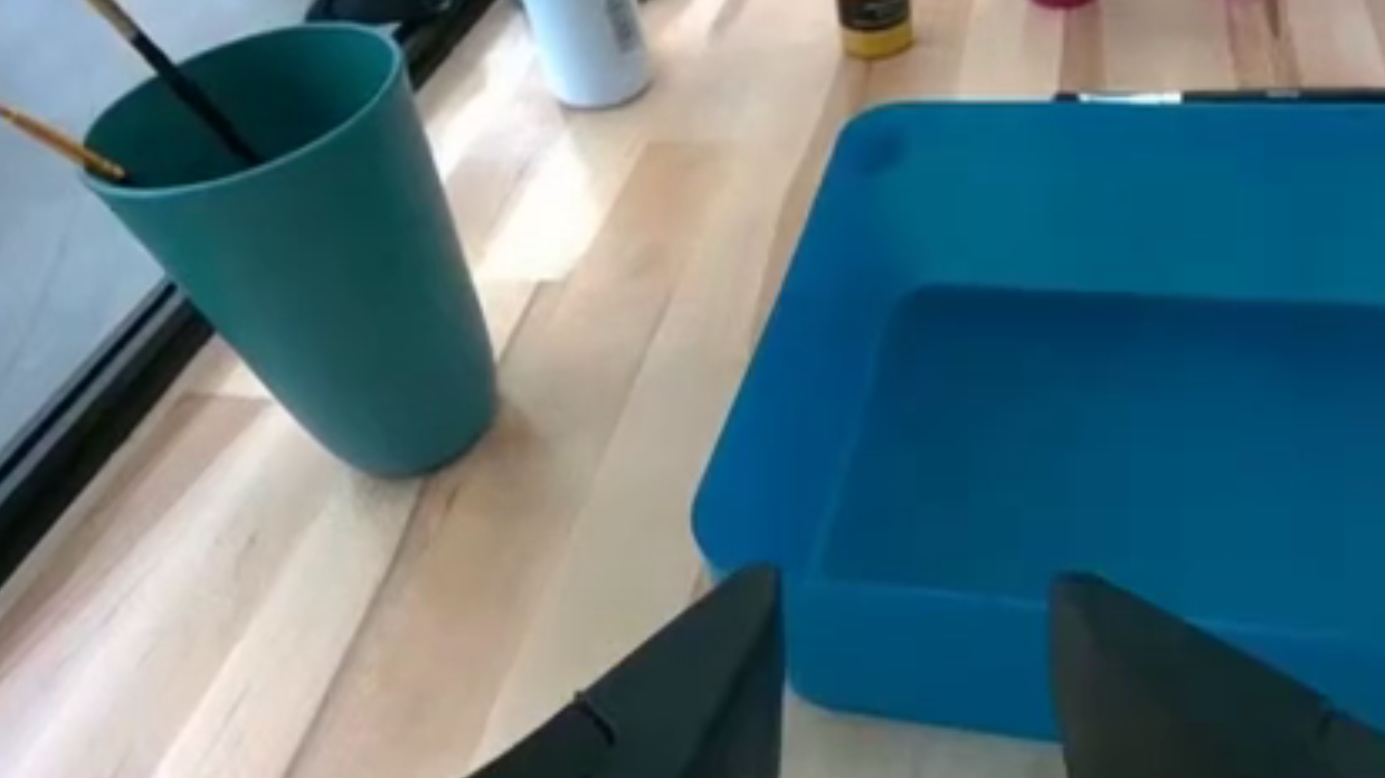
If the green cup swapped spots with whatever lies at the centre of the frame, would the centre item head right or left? left
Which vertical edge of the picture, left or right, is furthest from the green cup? right
